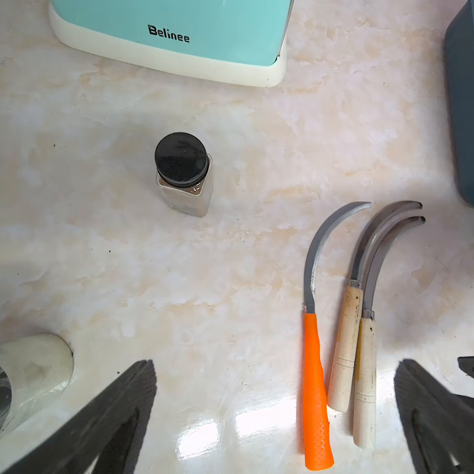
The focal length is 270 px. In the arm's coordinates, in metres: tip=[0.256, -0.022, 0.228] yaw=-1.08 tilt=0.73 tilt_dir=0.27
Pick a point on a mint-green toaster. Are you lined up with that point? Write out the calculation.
Mint-green toaster: pixel (172, 49)
Spot straight below the gripper: (235, 322)
Offset right in the image ~ -0.082 m
Offset up in the image ~ 0.285 m
Image right, in the arm's axes = (cos(yaw), sin(yaw)) = (cos(-1.08), sin(-1.08)) = (0.471, -0.882)
Image up, in the arm's axes = (-sin(yaw), cos(yaw)) = (0.882, 0.471)
Move = offset right * image right + offset up * image up = -0.082 * (0.471, -0.882) + 0.285 * (0.882, 0.471) = (0.213, 0.207) m
Target = tip + move = (0.256, -0.022) + (0.213, 0.207) = (0.469, 0.185) m
Length of the move = sqrt(0.213**2 + 0.207**2) = 0.297 m
Lined up (within 0.02 m)? 0.297 >= 0.02, so no
